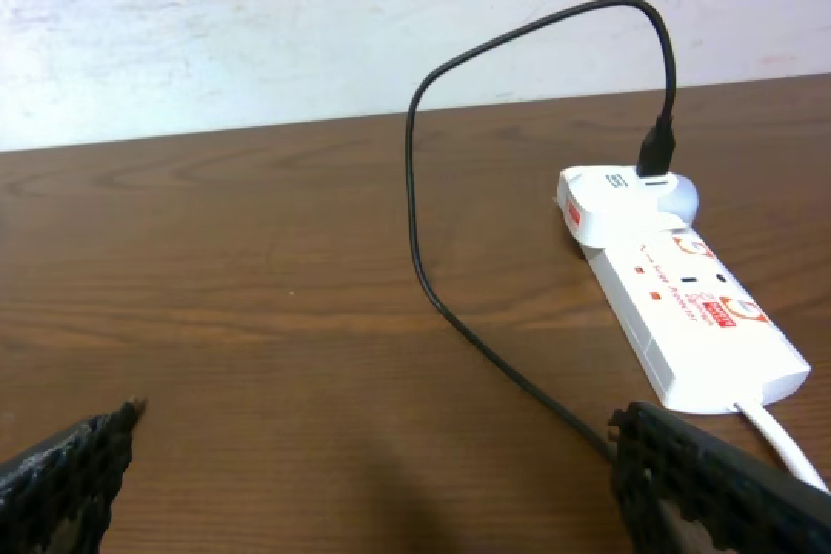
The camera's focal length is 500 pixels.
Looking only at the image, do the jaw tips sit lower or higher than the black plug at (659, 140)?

lower

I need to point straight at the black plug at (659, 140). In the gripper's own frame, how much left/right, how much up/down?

17.3 cm right and 2.3 cm up

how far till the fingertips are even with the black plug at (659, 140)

approx. 22.1 cm

